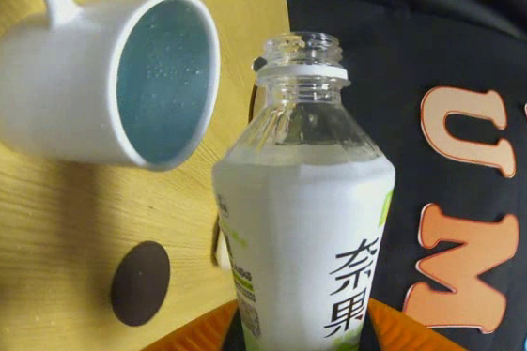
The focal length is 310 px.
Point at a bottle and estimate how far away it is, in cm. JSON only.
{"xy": [302, 174], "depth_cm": 7.7}
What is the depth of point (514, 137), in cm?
70.4
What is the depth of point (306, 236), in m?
0.080
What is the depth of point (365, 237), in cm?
8.7
